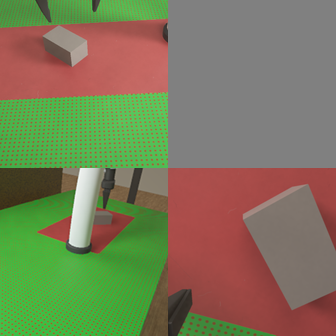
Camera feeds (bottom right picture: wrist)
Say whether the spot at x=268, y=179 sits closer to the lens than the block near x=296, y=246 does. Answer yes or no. no
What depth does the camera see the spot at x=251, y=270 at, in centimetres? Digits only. 20.3
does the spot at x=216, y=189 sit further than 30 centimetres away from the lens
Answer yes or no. no
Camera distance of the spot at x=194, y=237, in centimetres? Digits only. 18.9
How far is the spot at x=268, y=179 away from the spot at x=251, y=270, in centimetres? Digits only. 9.6
